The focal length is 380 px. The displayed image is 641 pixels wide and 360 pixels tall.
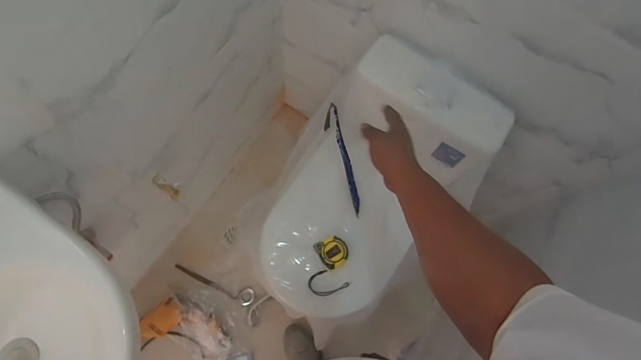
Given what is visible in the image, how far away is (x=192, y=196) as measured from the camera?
4.112ft

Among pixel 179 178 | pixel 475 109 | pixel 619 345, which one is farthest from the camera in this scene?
pixel 179 178

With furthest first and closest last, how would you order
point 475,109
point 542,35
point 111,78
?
point 475,109, point 542,35, point 111,78

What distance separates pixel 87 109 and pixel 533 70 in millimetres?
838

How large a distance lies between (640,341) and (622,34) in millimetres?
604

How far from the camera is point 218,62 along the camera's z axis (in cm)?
94.8

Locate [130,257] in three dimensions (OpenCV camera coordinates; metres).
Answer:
(-0.550, 0.225, 1.091)

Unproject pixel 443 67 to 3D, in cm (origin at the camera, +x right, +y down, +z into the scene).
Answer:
(26.5, -24.4, 81.8)

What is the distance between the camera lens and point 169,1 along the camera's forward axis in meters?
0.63

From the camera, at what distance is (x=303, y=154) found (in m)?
0.96

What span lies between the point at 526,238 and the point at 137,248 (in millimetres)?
1086

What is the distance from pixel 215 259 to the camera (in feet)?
4.39

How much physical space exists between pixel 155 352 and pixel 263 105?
0.89 m

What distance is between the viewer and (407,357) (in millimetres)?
1246

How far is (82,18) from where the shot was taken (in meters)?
0.53

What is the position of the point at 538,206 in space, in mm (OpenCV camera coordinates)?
(611, 74, 1065)

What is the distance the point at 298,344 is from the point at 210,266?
1.331ft

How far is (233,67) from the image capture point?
3.332 feet

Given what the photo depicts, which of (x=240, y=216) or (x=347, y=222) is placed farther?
(x=240, y=216)

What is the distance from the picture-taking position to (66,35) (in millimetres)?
526

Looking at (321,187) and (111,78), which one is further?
(321,187)

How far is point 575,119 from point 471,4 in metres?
0.33

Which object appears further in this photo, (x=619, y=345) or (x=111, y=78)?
(x=111, y=78)
